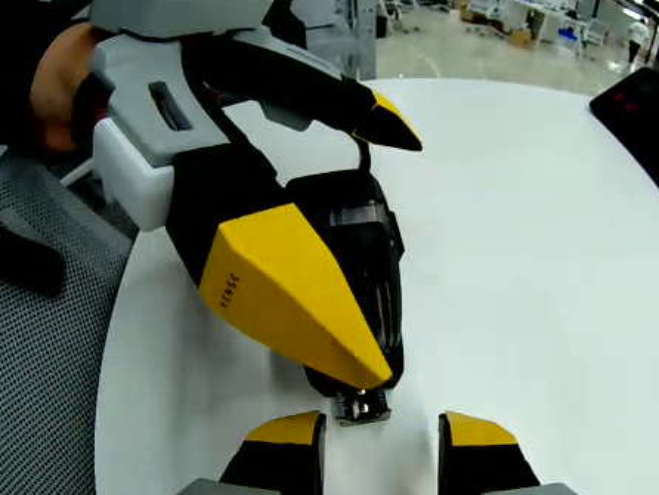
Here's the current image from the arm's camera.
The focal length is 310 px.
the surface at [445, 18] depth (inches): 136.2
the surface at [445, 417] depth value (inches): 3.5
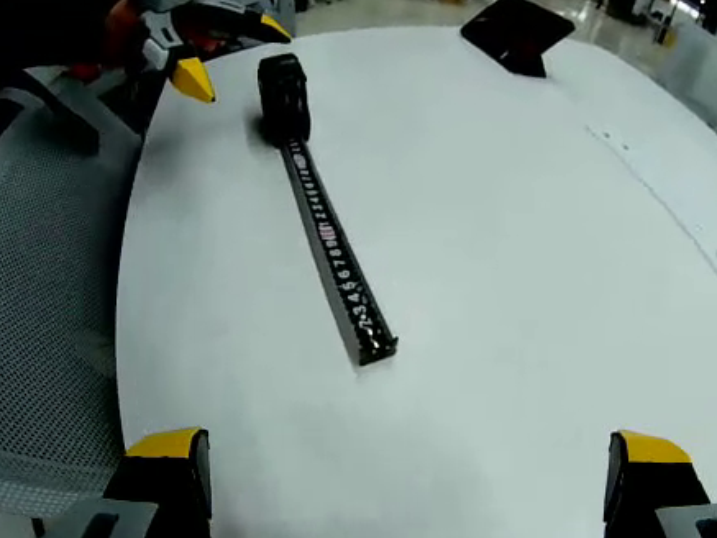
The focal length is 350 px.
the surface at [547, 72] depth (inches): 18.8
the surface at [465, 189] depth value (inches): 11.8
